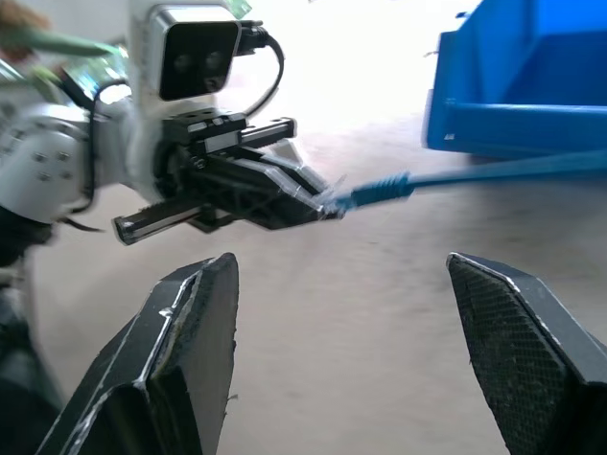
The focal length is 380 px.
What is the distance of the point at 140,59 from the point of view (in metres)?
0.168

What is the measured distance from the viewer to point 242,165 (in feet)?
0.580

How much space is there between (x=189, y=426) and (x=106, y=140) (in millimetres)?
209

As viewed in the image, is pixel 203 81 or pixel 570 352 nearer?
pixel 570 352

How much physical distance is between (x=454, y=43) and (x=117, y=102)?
196 millimetres

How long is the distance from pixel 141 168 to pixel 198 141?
0.121ft

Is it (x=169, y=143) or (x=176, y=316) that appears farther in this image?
(x=169, y=143)

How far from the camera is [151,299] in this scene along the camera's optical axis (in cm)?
7.0

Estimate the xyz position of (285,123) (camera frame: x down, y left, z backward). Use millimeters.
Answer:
(-66, 12, -238)

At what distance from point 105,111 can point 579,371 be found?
0.788 ft

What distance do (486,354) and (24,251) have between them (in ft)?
0.963

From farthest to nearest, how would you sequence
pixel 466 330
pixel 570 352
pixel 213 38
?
pixel 213 38
pixel 466 330
pixel 570 352

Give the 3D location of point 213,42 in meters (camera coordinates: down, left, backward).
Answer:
(-0.085, 0.041, -0.172)

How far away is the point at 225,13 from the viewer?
0.171 metres

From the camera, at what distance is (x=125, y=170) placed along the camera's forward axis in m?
0.226

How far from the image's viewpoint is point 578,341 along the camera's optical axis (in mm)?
61

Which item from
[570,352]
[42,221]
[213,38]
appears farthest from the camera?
[42,221]

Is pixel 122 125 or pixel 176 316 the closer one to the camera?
pixel 176 316

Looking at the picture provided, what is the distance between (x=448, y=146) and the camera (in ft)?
0.777

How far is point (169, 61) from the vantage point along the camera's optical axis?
6.50 inches

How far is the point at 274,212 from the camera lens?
6.75 inches

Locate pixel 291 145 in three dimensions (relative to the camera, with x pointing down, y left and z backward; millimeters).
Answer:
(-52, 8, -239)

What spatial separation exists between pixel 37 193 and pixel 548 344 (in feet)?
0.879
